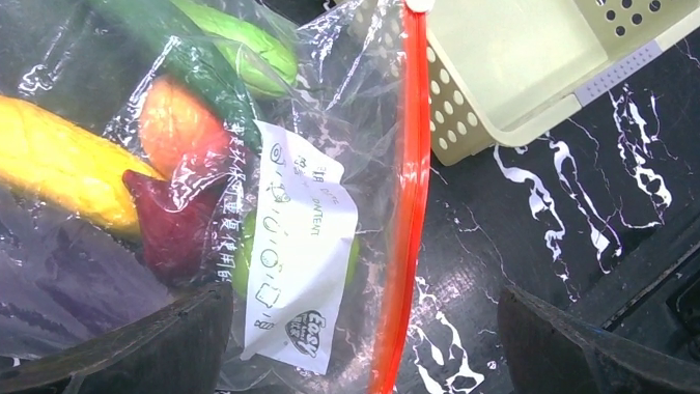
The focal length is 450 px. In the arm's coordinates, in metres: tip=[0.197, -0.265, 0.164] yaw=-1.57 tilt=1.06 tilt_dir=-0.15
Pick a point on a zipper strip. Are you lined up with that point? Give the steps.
Zipper strip: at (413, 161)
Spot straight below the gripper: (325, 303)
Offset right in the image: about 0.027 m
Offset up in the image: about 0.058 m
Image right, in the arm's axes = (cos(yaw), sin(yaw)) = (cos(-1.57), sin(-1.57)) = (0.001, -1.000)
Image up, in the arm's axes = (-sin(yaw), cos(yaw)) = (1.000, 0.001)
Move = offset right * image right + offset up * image up = 0.027 * (0.001, -1.000) + 0.058 * (1.000, 0.001) = (0.058, -0.027) m
New position = tip + move = (0.197, -0.265) + (0.058, -0.027) = (0.255, -0.292) m
Distance to move = sqrt(0.058^2 + (-0.027)^2) = 0.064 m
Lined up (within 0.02 m)? 0.064 >= 0.02, so no
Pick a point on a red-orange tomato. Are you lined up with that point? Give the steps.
Red-orange tomato: at (182, 129)
Spot straight below the gripper: (325, 303)
Offset right in the image: about -0.074 m
Offset up in the image: about 0.087 m
Image right, in the arm's axes = (cos(yaw), sin(yaw)) = (cos(-1.57), sin(-1.57)) = (0.001, -1.000)
Image up, in the arm's axes = (-sin(yaw), cos(yaw)) = (1.000, 0.001)
Move = offset right * image right + offset up * image up = -0.074 * (0.001, -1.000) + 0.087 * (1.000, 0.001) = (0.087, 0.074) m
New position = tip + move = (0.197, -0.265) + (0.087, 0.074) = (0.284, -0.191) m
Distance to move = sqrt(0.087^2 + 0.074^2) = 0.114 m
Lined up (within 0.02 m)? 0.114 >= 0.02, so no
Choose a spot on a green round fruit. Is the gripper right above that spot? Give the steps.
Green round fruit: at (245, 251)
Spot straight below the gripper: (325, 303)
Offset right in the image: about -0.040 m
Offset up in the image: about 0.023 m
Image right, in the arm's axes = (cos(yaw), sin(yaw)) = (cos(-1.57), sin(-1.57)) = (0.001, -1.000)
Image up, in the arm's axes = (-sin(yaw), cos(yaw)) = (1.000, 0.001)
Move = offset right * image right + offset up * image up = -0.040 * (0.001, -1.000) + 0.023 * (1.000, 0.001) = (0.023, 0.040) m
New position = tip + move = (0.197, -0.265) + (0.023, 0.040) = (0.220, -0.225) m
Distance to move = sqrt(0.023^2 + 0.040^2) = 0.046 m
Lined up (within 0.02 m)? 0.046 >= 0.02, so no
